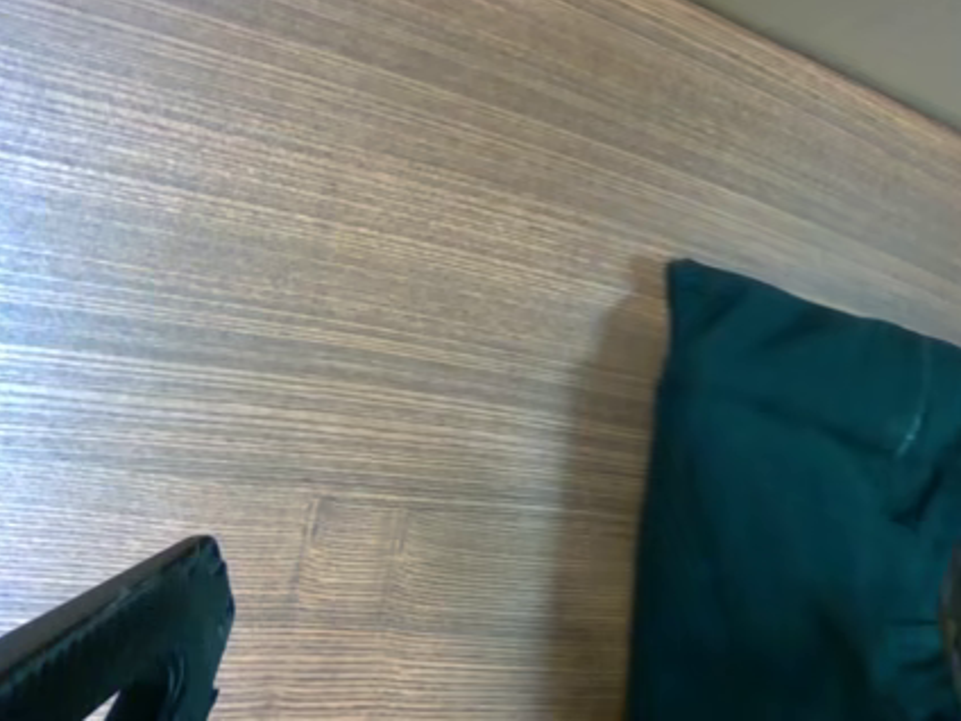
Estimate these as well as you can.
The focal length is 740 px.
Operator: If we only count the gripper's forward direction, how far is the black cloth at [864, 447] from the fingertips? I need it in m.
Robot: roughly 0.239 metres
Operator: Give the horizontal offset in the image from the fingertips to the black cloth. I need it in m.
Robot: right by 0.141 metres
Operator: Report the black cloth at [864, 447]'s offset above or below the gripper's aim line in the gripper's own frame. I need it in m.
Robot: down by 0.155 metres
